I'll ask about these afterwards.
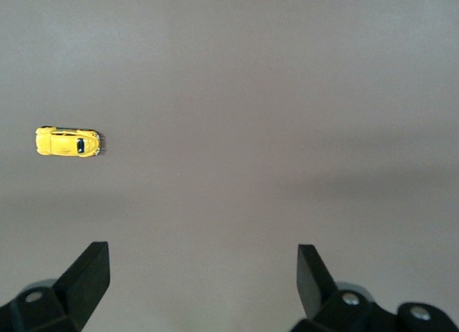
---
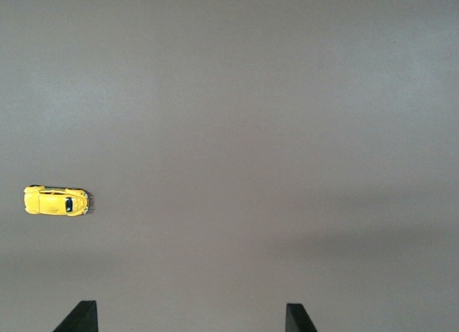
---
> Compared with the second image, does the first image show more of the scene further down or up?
down
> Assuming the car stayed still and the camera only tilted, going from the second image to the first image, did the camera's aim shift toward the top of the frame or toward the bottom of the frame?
toward the bottom of the frame
